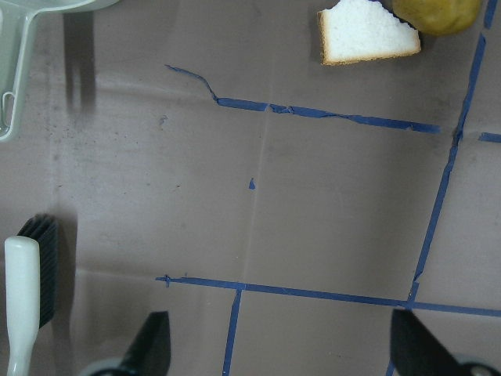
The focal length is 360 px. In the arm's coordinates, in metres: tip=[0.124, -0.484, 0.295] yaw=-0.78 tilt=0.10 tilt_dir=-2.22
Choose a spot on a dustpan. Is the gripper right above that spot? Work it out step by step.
Dustpan: pixel (18, 13)
Where the gripper would land: (258, 184)
Gap right in the picture ≈ -0.232 m
Gap up in the picture ≈ 0.190 m
Picture right, in the arm's axes = (cos(yaw), sin(yaw)) = (cos(-0.78), sin(-0.78)) = (0.711, -0.703)
Picture up, in the arm's axes = (-sin(yaw), cos(yaw)) = (0.703, 0.711)
Move = gap right · picture right + gap up · picture up = -0.232 · (0.711, -0.703) + 0.190 · (0.703, 0.711) = (-0.031, 0.298) m
Target = tip + move = (0.124, -0.484) + (-0.031, 0.298) = (0.093, -0.186) m
Distance to move = √((-0.031)² + 0.298²) = 0.300 m
Lined up (within 0.02 m)? 0.300 ≥ 0.02, so no
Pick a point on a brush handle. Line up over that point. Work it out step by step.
Brush handle: pixel (21, 250)
Where the gripper would land: (258, 184)
Gap right in the picture ≈ -0.273 m
Gap up in the picture ≈ -0.057 m
Picture right, in the arm's axes = (cos(yaw), sin(yaw)) = (cos(-0.78), sin(-0.78)) = (0.711, -0.703)
Picture up, in the arm's axes = (-sin(yaw), cos(yaw)) = (0.703, 0.711)
Move = gap right · picture right + gap up · picture up = -0.273 · (0.711, -0.703) + (-0.057) · (0.703, 0.711) = (-0.234, 0.151) m
Target = tip + move = (0.124, -0.484) + (-0.234, 0.151) = (-0.110, -0.333) m
Distance to move = √((-0.234)² + 0.151²) = 0.278 m
Already lined up (within 0.02 m)? 0.278 ≥ 0.02, so no
